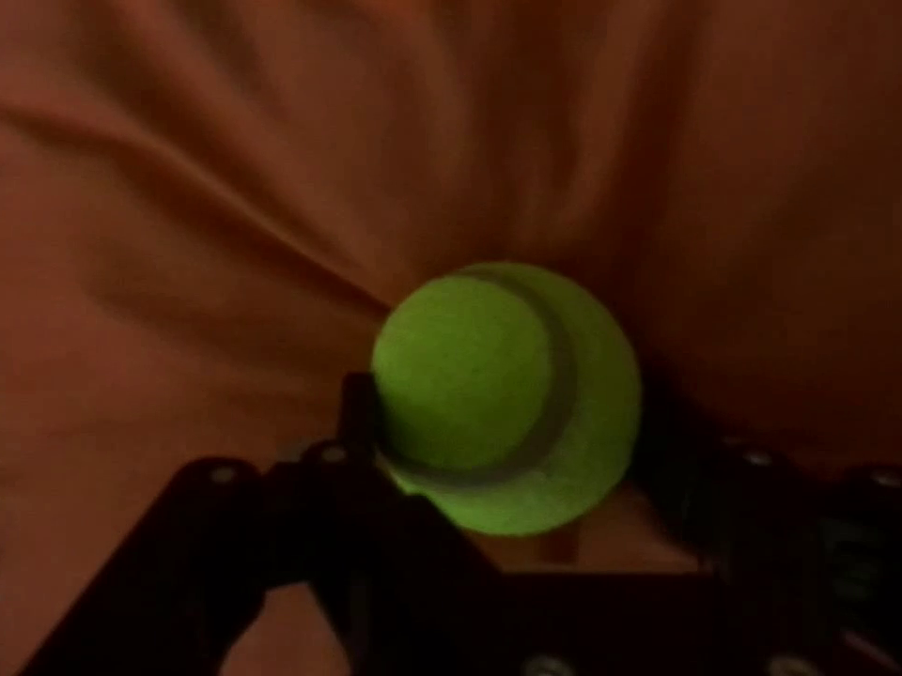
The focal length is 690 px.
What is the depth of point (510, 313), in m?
0.141
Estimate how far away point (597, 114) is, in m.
0.149
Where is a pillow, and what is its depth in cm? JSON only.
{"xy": [242, 162], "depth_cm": 17.4}
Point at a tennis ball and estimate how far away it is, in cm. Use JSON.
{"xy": [502, 362], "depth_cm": 13.9}
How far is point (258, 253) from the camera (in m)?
0.176
